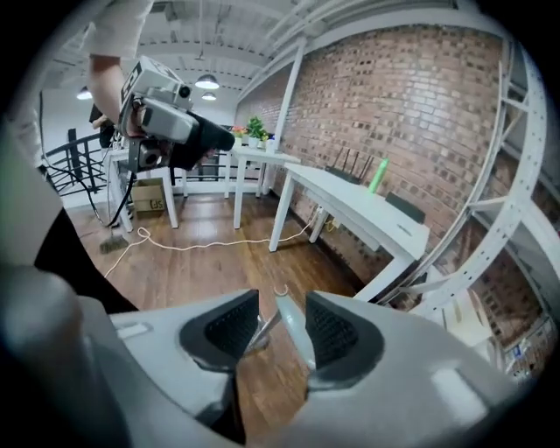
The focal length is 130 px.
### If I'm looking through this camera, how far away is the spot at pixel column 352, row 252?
106.6 centimetres

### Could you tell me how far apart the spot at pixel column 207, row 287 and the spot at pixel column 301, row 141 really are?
179.8 centimetres

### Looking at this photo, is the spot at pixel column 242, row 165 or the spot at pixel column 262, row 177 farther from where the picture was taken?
The spot at pixel column 262, row 177

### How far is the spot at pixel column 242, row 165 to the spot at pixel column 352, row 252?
117.1 centimetres

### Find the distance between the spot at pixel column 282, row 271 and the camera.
103.6 centimetres

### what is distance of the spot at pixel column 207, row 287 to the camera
77.0 centimetres

